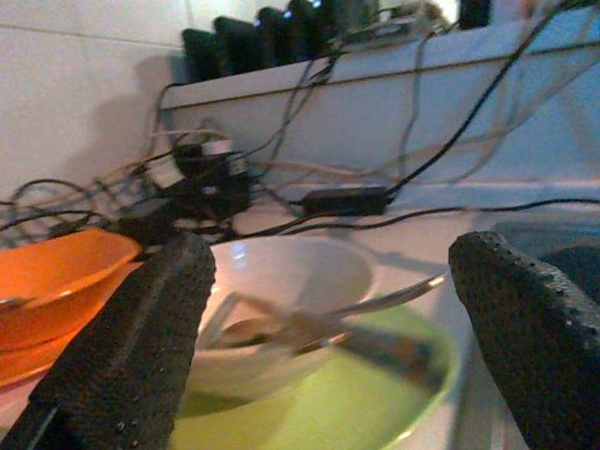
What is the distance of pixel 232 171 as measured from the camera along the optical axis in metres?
0.643

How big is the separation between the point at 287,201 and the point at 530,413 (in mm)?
575

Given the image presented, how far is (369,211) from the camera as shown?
549 mm

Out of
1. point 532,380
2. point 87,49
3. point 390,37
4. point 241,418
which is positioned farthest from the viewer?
point 87,49

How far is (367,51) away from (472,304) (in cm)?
50.0

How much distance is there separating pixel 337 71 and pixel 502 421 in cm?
48.3

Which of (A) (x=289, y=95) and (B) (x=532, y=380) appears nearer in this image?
(B) (x=532, y=380)

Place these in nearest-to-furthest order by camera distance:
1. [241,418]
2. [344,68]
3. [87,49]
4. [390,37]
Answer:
[241,418]
[390,37]
[344,68]
[87,49]

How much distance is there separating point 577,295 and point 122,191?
74.3 centimetres

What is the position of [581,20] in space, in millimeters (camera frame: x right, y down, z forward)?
(294, -215, 395)

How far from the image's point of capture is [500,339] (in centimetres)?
7.9

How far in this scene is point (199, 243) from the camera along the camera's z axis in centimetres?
9.5

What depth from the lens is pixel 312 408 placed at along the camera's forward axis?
0.207 m

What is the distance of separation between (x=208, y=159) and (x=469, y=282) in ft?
1.903

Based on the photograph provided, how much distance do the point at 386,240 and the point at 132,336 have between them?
41.4 cm

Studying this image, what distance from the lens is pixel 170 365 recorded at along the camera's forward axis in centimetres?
7.2

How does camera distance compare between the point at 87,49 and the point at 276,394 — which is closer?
the point at 276,394

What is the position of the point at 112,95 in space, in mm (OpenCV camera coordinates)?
(-347, -238, 691)

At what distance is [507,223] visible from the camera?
456 mm

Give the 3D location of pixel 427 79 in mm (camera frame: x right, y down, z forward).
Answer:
(166, -192, 498)

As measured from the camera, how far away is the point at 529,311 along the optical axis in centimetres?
6.9

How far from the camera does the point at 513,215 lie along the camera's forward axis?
476mm

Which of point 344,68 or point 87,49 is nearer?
point 344,68
